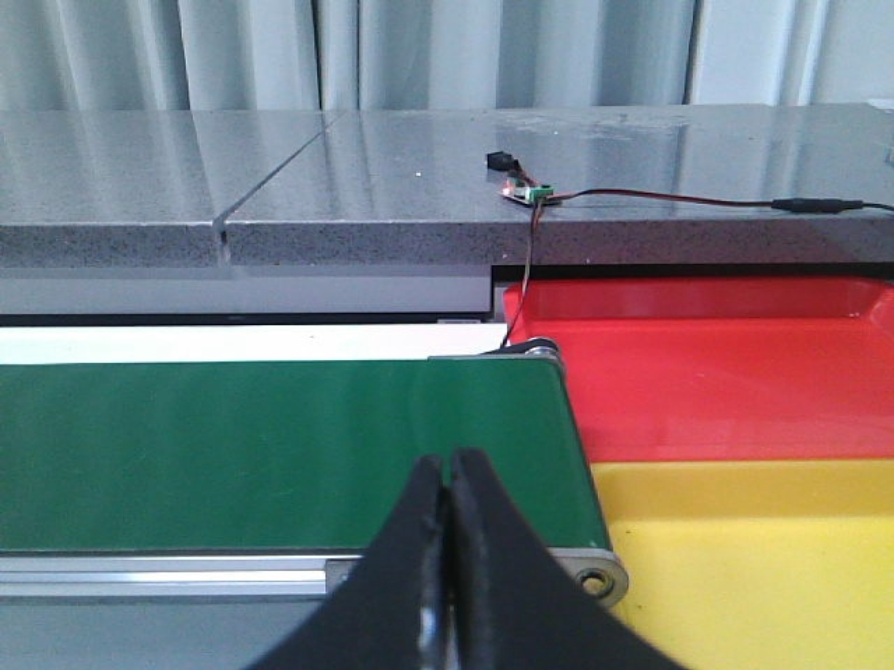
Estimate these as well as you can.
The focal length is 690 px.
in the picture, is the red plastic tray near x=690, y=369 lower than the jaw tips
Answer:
No.
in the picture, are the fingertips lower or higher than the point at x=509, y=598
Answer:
Higher.
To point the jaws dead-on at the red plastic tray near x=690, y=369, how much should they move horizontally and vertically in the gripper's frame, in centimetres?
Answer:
Right: 18.1 centimeters, down: 14.8 centimeters.
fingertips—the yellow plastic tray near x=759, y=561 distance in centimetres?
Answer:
Around 29.0 centimeters.
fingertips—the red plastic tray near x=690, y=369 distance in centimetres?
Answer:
Around 44.5 centimeters.
